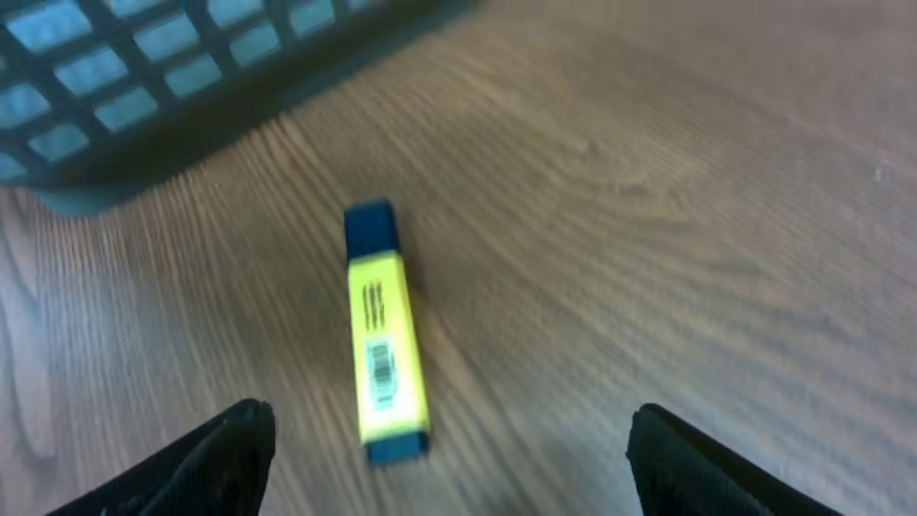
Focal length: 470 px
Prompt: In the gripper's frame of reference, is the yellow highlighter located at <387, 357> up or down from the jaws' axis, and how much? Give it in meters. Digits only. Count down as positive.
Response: 0.038

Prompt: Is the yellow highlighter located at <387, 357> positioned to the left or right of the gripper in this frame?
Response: left

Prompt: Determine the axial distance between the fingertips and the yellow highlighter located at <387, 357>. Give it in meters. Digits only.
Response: 0.074

